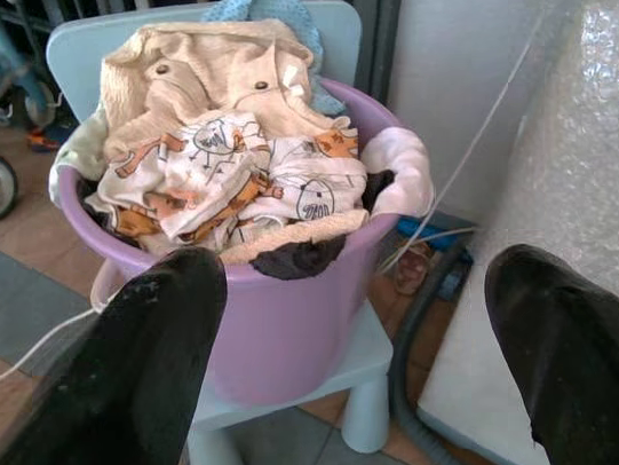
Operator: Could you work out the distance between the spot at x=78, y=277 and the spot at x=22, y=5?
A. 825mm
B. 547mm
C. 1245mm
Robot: A. 825mm
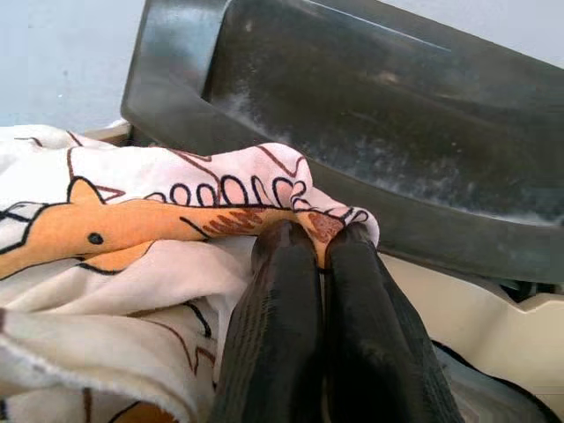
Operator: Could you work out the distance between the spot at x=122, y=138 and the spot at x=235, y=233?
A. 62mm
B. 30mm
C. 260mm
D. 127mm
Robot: C. 260mm
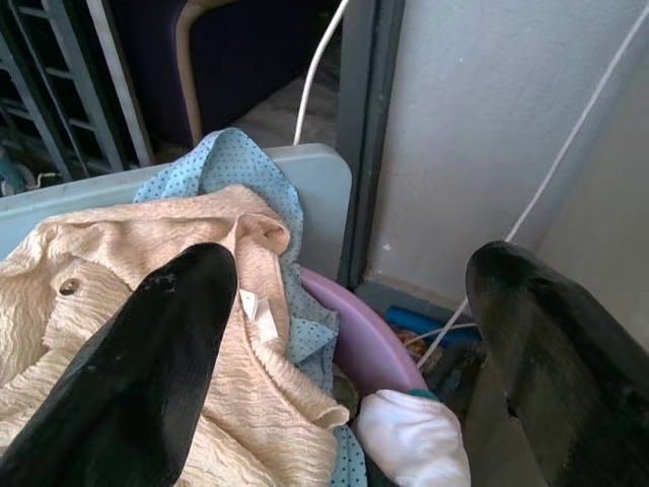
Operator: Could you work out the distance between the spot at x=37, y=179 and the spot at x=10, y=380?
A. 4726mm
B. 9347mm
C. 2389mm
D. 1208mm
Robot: D. 1208mm
